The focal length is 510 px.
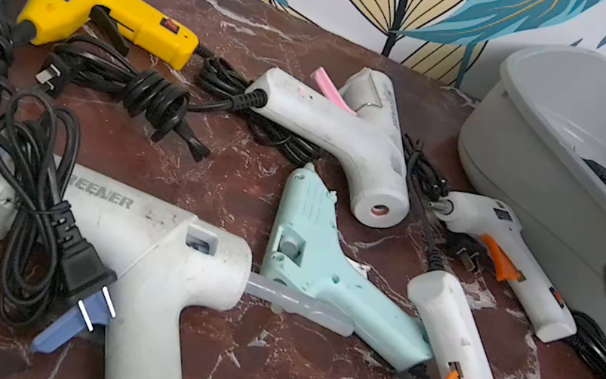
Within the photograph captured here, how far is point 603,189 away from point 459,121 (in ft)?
0.62

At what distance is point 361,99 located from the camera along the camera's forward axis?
1.490 ft

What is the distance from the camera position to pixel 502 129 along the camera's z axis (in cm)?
50.0

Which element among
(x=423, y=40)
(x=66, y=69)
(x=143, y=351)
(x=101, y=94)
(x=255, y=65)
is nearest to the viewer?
(x=143, y=351)

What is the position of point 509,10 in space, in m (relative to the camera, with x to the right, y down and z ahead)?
(0.217, -0.190, 0.640)

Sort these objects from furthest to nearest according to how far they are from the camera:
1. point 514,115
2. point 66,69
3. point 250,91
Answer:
point 514,115, point 250,91, point 66,69

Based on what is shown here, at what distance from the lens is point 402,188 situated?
40.5cm

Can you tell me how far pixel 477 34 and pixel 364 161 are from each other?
0.33m

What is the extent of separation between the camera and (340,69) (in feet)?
1.76

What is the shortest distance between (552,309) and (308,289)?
228 mm

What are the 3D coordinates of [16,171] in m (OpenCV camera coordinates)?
(-0.125, -0.007, 0.200)

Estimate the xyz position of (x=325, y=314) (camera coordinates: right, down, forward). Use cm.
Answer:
(0.9, 6.6, 31.1)

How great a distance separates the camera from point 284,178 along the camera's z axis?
0.40m

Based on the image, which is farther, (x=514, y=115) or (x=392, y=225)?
(x=514, y=115)

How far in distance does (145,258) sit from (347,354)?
6.04 inches

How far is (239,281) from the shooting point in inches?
10.72

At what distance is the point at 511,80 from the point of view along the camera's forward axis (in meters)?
0.49

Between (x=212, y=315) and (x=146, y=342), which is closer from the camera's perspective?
(x=146, y=342)

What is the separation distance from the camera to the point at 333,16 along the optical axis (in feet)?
1.97

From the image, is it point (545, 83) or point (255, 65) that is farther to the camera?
point (545, 83)

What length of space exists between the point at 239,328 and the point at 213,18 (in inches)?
10.91

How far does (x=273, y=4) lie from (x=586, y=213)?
1.036 ft

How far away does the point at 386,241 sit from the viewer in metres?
0.42
